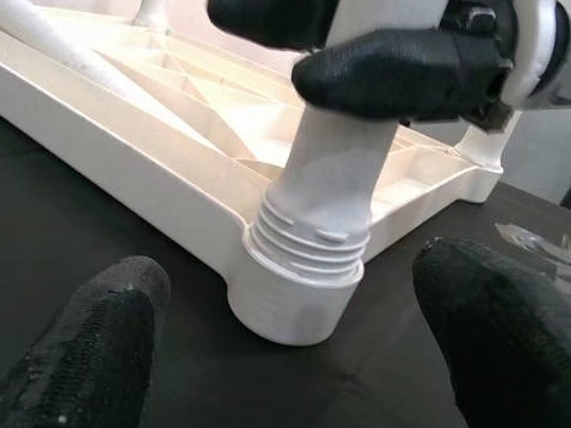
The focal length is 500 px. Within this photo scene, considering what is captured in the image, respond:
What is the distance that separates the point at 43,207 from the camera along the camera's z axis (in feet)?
0.894

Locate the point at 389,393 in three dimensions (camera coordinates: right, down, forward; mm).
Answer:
(47, 82, 229)

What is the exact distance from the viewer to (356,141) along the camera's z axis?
0.622ft

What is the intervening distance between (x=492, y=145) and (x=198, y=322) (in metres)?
0.395

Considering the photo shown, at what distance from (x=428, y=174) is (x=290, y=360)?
32.1 cm

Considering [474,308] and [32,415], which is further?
[474,308]

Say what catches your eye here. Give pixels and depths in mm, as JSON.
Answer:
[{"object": "socket", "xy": [294, 289], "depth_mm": 212}]

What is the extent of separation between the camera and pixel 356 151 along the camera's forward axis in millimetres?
192

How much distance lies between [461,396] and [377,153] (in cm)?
12.6

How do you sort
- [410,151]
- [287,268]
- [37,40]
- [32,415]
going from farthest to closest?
[410,151], [37,40], [287,268], [32,415]

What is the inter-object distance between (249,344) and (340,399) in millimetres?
47

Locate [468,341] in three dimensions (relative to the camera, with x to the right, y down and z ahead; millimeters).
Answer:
(29, 20, 82)

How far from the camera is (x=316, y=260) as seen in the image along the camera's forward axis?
0.208 m

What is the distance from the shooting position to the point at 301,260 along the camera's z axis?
20.8 cm

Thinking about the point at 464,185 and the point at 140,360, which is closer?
the point at 140,360

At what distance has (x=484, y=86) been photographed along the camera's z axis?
184 millimetres

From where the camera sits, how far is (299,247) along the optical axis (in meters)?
0.206

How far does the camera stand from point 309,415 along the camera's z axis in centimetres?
20.4
